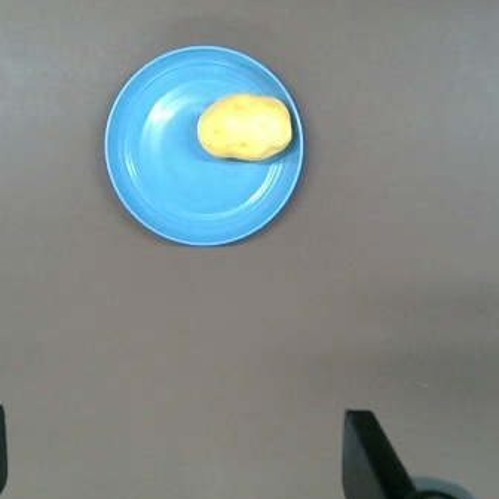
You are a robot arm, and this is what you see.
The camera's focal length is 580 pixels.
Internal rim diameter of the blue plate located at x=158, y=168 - 0.18 metres
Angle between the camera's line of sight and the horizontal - 82°
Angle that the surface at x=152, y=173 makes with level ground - 7°
